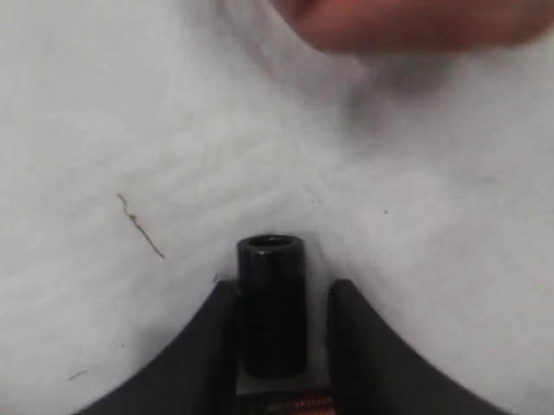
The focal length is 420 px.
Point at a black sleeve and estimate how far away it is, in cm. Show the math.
Location: (272, 303)
Edge pixels: (271, 234), (274, 378)
Size in the image = √((274 − 271)² + (378 − 234)²) = 144 px
Real size ≈ 3.5 cm
Depth = focal length × real size ÷ size in the image = 420 × 3.5 ÷ 144 = 10.2 cm
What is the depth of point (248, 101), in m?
0.111
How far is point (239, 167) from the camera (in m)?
0.113
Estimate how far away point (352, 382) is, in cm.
6.8
